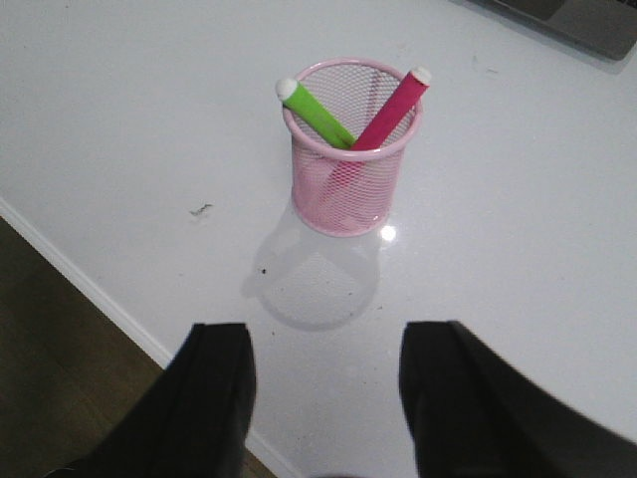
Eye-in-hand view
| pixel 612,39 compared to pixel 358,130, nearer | Pixel 358,130. |
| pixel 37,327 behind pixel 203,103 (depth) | 67.0 cm. |
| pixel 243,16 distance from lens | 52.5 cm. |
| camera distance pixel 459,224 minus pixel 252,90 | -7.8 cm. |
